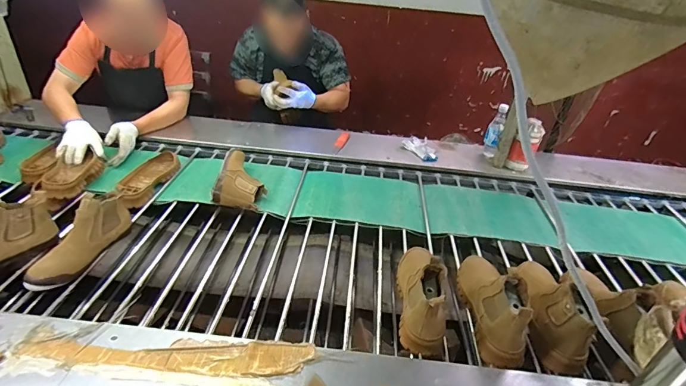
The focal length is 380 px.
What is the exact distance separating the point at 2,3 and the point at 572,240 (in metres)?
1.745

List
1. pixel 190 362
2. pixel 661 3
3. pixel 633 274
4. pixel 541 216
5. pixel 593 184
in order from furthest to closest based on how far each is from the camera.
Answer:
1. pixel 593 184
2. pixel 541 216
3. pixel 633 274
4. pixel 190 362
5. pixel 661 3

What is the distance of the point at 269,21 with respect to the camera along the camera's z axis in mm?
1466

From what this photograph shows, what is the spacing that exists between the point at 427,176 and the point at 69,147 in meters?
1.176

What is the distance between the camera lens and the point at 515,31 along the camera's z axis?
1.174 ft

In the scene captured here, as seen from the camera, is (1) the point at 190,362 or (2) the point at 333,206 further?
(2) the point at 333,206

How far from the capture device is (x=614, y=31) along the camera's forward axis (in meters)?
0.347

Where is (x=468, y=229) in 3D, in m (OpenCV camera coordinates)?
(0.383, 0.110, 1.167)

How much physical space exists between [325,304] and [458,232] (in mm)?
488

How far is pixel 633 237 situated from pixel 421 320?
90.6 cm

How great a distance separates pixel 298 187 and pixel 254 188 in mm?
162

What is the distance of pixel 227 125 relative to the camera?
152.8cm

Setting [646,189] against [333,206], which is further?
[646,189]

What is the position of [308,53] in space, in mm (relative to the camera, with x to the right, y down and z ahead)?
(-153, -619, 1708)

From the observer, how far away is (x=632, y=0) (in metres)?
0.331

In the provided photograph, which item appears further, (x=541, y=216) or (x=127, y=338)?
(x=541, y=216)

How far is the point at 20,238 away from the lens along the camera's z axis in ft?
2.876

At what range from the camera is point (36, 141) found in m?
1.308

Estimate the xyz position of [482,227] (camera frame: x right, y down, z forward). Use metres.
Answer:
(0.428, 0.105, 1.181)

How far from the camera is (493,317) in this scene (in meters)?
0.785

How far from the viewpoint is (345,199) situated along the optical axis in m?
1.242

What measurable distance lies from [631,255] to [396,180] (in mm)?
739

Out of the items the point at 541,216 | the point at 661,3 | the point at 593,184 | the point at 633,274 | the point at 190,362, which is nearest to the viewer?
the point at 661,3
